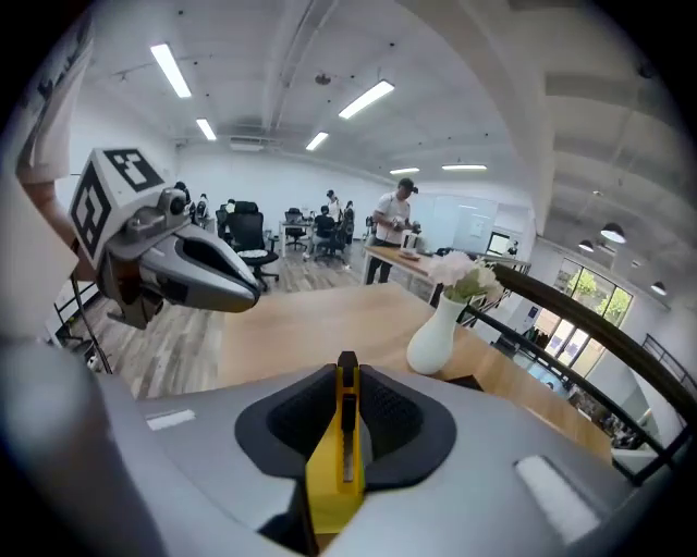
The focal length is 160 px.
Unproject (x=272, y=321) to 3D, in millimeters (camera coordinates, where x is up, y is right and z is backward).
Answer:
(-121, -229, -472)

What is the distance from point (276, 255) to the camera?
2.169 metres

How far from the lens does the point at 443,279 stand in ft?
0.985

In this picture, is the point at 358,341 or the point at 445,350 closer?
the point at 445,350

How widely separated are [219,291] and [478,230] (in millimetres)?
5640

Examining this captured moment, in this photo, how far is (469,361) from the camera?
0.408 m

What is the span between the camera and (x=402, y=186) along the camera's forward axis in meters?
1.847

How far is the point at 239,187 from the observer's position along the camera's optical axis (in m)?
4.118

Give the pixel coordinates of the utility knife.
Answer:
(338, 456)

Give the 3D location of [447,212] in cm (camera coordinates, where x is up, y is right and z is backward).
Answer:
(221.3, 316.7, -456.0)

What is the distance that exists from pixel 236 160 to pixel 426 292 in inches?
246.46

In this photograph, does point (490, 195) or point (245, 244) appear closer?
point (245, 244)

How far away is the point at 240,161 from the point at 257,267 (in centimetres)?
431.2

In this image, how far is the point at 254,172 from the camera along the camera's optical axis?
4132 mm

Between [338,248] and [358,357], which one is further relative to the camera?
[338,248]

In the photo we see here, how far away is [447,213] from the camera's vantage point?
4577mm

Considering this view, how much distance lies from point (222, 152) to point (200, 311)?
5.131m

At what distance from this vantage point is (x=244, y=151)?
147.44 inches
